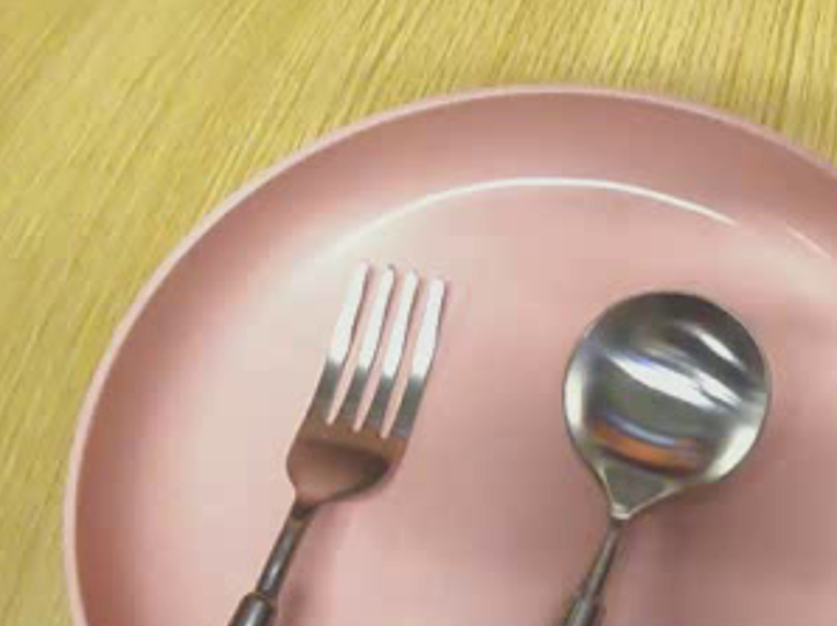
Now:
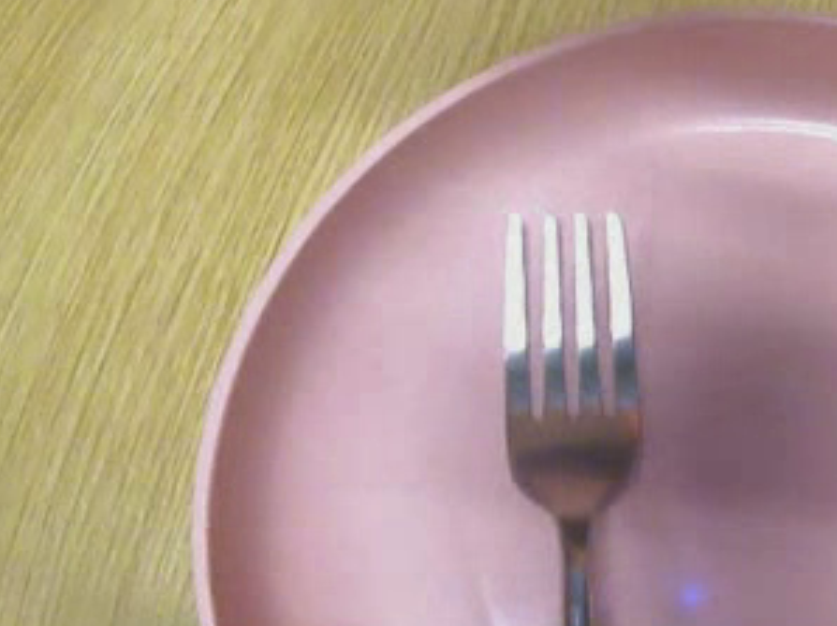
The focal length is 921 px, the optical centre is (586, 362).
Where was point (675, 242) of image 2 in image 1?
[479, 283]
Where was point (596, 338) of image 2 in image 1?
[398, 364]
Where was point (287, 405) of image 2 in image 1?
[150, 413]
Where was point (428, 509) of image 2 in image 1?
[258, 500]
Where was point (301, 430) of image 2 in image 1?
[161, 433]
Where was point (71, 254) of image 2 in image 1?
[0, 292]
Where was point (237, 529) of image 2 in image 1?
[105, 508]
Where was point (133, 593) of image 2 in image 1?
[27, 581]
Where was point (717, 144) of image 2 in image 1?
[512, 203]
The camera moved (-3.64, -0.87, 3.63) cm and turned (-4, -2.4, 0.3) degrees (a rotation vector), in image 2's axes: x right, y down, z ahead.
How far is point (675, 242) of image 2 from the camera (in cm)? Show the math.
In image 1: (479, 283)
Lens distortion: too large to triangulate
Estimated depth ≈ 18.0 cm
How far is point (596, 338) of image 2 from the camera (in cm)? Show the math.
In image 1: (398, 364)
Lens distortion: small
Without the rotation = (398, 364) rotated by (4, 2.4, -0.3) degrees = (437, 301)
Shift in x = 437 - 596 = -159 px
Pixels from centre = 437 - 586 = -149 px
Depth = (focal length × move right - pixels from centre × move ahead) / shift = (921 × (-3.64) - (-149) × 3.63) / (-159) = (-3352.44 - (-540.87)) / (-159) = -2811.57 / (-159) = 17.7 cm
